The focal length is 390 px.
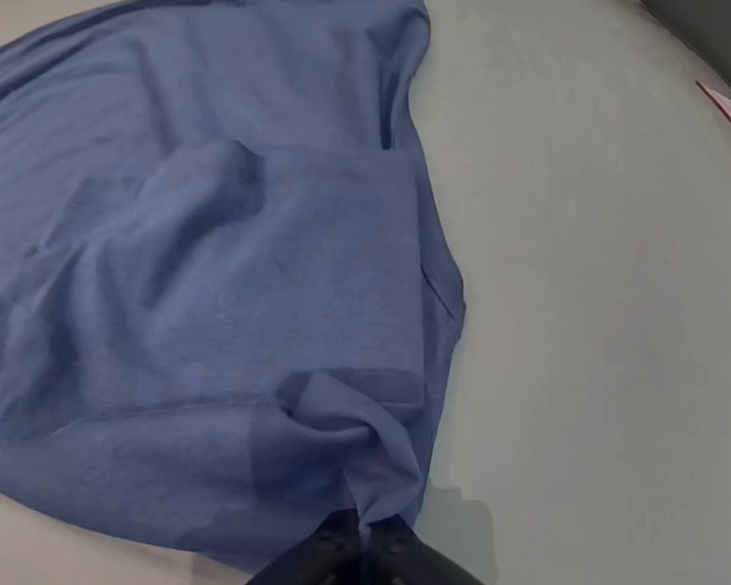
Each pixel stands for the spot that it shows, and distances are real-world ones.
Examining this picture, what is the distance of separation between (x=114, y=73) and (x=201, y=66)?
8.3 cm

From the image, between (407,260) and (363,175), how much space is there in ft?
0.172

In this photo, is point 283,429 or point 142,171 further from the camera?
point 142,171

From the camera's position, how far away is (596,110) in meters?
0.269

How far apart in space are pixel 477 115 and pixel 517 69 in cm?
10.4

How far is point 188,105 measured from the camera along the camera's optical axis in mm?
224

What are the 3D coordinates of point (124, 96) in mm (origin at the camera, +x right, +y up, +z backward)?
(-175, 152, -231)

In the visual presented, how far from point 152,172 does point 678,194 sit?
36.3 centimetres

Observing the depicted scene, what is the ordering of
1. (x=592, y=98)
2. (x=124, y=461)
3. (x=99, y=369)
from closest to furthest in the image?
(x=124, y=461) < (x=99, y=369) < (x=592, y=98)

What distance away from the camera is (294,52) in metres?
0.249

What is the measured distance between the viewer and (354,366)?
154 millimetres

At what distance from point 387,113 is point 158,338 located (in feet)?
0.599

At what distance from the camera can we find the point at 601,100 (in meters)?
0.283

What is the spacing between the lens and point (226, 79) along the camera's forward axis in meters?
0.236

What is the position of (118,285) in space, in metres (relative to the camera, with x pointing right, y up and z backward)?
(-0.120, 0.007, -0.165)

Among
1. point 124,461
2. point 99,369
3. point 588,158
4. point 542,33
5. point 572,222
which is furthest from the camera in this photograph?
point 542,33

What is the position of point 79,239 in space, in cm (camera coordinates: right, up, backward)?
(-15.9, 3.6, -18.0)

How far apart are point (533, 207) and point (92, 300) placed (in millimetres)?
233

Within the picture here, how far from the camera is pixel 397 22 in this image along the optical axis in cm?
28.0

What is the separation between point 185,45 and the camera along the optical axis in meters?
0.255

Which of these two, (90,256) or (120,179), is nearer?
(90,256)

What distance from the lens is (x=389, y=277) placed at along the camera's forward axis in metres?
0.170

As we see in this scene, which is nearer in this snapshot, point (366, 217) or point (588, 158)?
point (366, 217)
